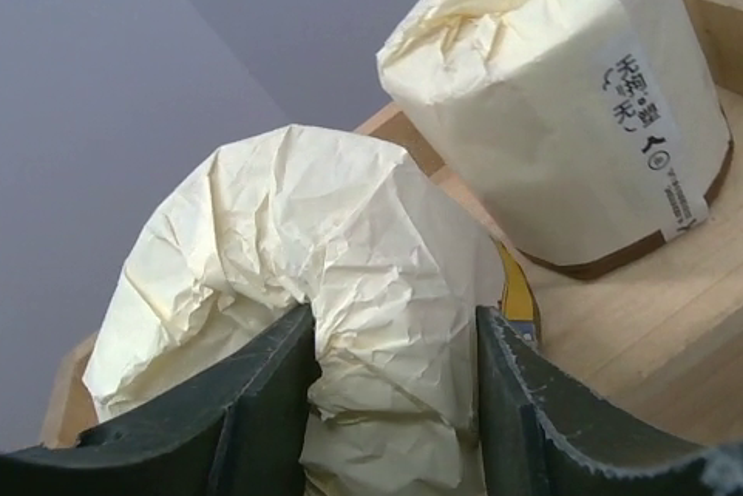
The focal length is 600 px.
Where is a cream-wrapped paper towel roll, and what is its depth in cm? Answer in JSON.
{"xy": [547, 67], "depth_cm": 18.5}
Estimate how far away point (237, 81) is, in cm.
57.0
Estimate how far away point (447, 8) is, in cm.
21.0
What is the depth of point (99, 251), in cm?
55.4
